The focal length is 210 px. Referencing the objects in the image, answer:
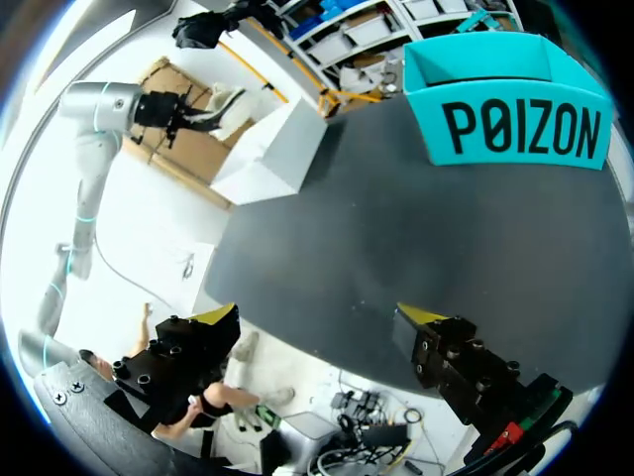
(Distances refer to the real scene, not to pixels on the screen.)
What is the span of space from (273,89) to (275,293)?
1.54 meters

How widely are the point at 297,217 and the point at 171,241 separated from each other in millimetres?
1287

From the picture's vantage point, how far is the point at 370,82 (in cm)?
189.4

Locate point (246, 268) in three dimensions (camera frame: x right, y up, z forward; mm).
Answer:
(-200, -93, 564)

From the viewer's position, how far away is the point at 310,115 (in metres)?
0.58

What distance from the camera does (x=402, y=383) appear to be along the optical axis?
0.21m

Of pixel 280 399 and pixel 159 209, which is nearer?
pixel 280 399

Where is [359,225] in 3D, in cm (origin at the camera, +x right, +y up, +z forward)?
(7.7, 1.7, 38.1)

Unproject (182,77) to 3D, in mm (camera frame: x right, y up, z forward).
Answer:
(-1115, 1304, 1095)

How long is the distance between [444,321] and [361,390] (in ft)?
3.19

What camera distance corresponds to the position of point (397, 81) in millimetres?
1260

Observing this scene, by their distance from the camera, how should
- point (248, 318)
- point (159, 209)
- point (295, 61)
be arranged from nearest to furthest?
point (248, 318) → point (159, 209) → point (295, 61)

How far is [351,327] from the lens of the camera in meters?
0.30

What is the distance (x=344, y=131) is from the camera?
0.56 metres

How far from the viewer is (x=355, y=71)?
1.89 metres

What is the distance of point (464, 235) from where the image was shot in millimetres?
248

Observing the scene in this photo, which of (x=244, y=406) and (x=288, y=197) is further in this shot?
(x=244, y=406)

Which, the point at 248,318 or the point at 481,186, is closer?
the point at 481,186

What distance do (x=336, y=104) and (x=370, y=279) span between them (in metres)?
2.41

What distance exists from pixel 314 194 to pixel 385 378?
0.42 m

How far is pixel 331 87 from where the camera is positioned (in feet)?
6.86

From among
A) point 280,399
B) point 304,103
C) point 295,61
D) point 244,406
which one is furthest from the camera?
point 295,61

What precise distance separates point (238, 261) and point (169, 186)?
45.46 inches
